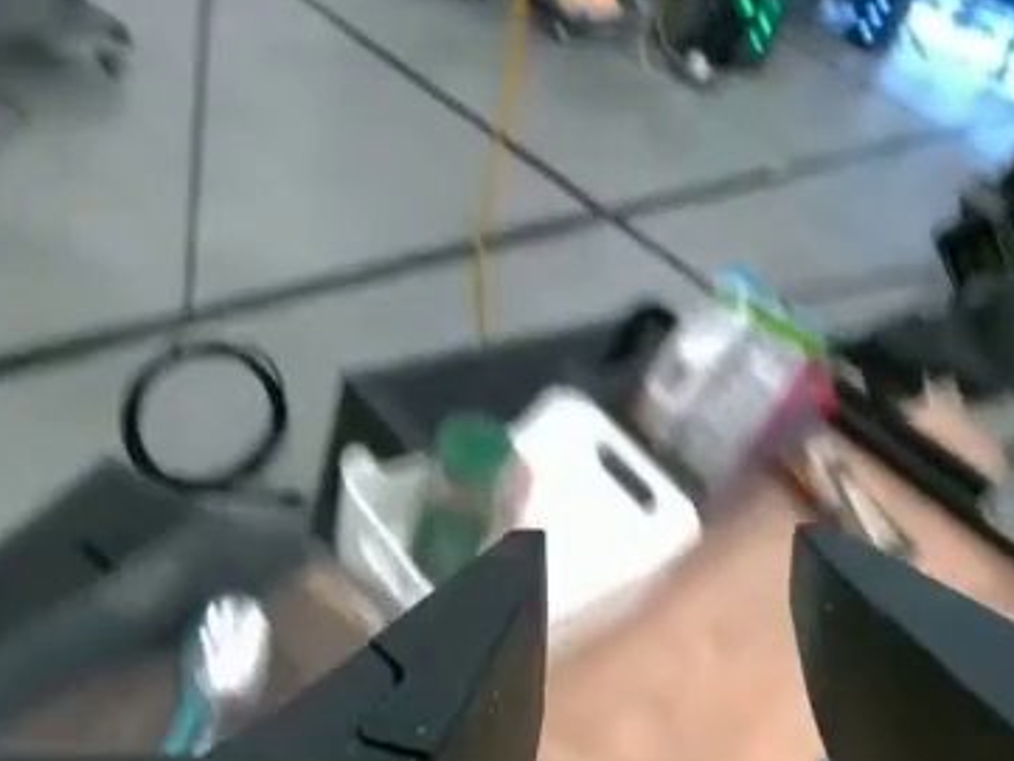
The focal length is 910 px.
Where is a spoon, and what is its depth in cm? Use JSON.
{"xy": [228, 638], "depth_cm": 45.7}
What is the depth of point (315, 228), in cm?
240.6
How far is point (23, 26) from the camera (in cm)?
247.3
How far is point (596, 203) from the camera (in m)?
3.099
